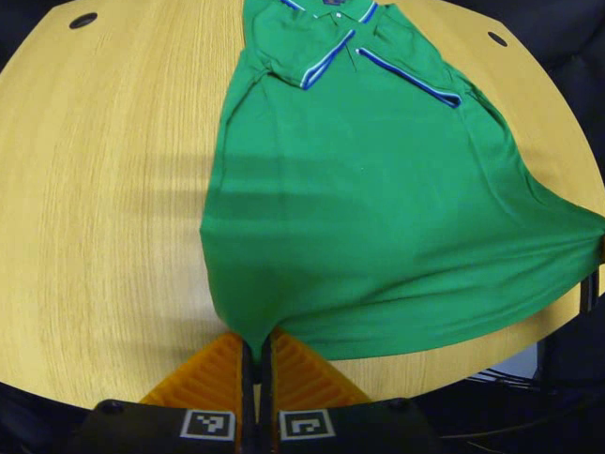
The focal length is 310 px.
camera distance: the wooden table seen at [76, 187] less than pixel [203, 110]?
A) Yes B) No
A) Yes
